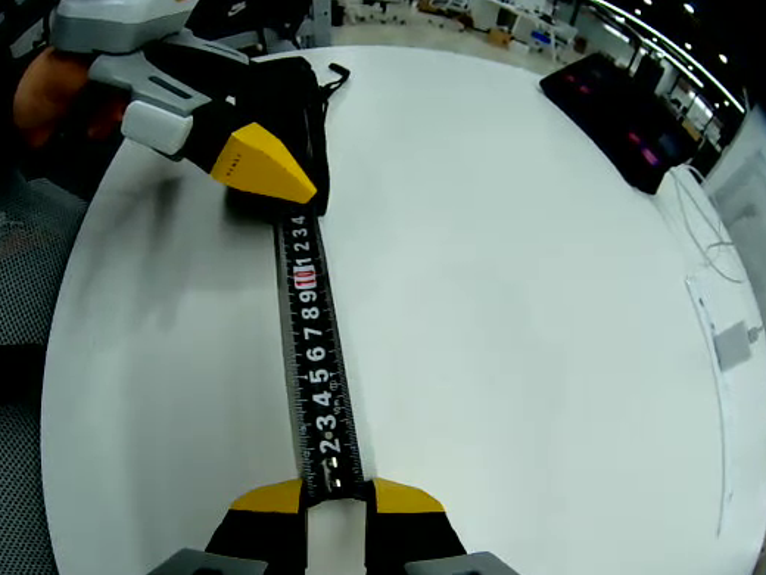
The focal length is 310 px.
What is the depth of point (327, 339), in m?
0.13
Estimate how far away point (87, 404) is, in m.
0.14
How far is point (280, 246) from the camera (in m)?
0.15
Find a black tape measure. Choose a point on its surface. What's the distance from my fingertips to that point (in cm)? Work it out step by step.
Where the fingertips would meet: at (347, 468), depth ≈ 12.5 cm
Black tape measure: at (320, 400), depth ≈ 11.8 cm
Ahead = object depth - fingertip depth = 11.8 - 12.5 = -0.7 cm
Right of the fingertips ≈ -1.1 cm
Down from the fingertips ≈ -3.3 cm
Straight-line distance = sqrt(ahead^2 + right^2 + down^2) = sqrt((-0.7)^2 + (-1.1)^2 + (-3.3)^2) = 3.5 cm
